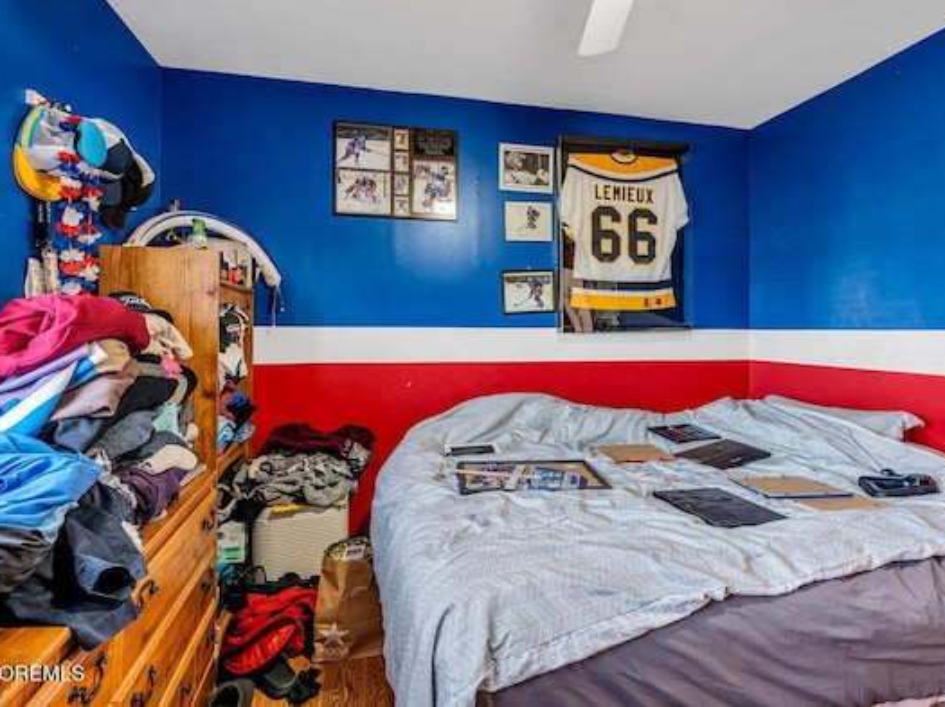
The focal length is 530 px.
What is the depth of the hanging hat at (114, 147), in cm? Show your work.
Endpoints: (108, 120), (117, 177)
Real size: about 17.8 cm
Size in pixels = sqrt((117 - 108)^2 + (177 - 120)^2) = 58 px
Depth = focal length * real size / size in pixels = 530 * 17.8 / 58 = 162.7 cm
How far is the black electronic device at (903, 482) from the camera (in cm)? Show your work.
Endpoints: (858, 483), (937, 483)
Real size: about 27.5 cm
Size in pixels = 937 - 858 = 79 px
Depth = focal length * real size / size in pixels = 530 * 27.5 / 79 = 184.5 cm
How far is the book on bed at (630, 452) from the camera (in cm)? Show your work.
Endpoints: (596, 447), (674, 459)
Real size: about 34.9 cm
Size in pixels = sqrt((674 - 596)^2 + (459 - 447)^2) = 79 px
Depth = focal length * real size / size in pixels = 530 * 34.9 / 79 = 234.1 cm
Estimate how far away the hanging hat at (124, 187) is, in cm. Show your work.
Endpoints: (149, 163), (100, 221)
Real size: about 26.3 cm
Size in pixels = sqrt((149 - 100)^2 + (221 - 163)^2) = 76 px
Depth = focal length * real size / size in pixels = 530 * 26.3 / 76 = 183.4 cm
